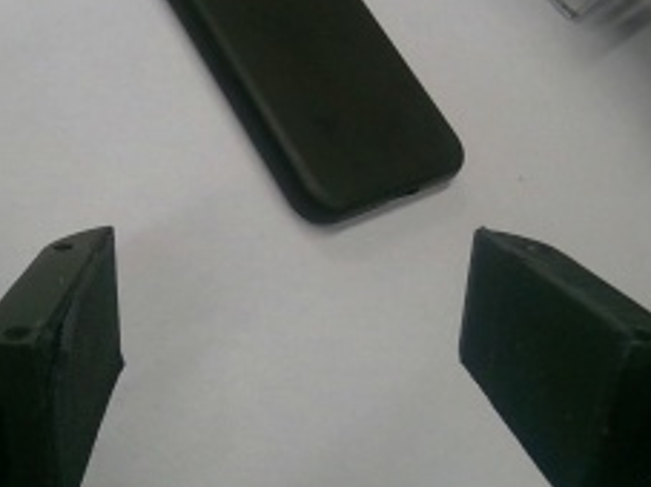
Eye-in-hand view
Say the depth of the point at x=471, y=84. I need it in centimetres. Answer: About 27.6 cm.
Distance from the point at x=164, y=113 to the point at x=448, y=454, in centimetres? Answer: Close to 13.1 cm.
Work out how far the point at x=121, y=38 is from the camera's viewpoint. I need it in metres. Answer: I'd say 0.194 m.
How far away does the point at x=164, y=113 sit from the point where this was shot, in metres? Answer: The depth is 0.188 m.
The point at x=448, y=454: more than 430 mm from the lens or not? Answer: no
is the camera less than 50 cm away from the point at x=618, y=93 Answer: yes
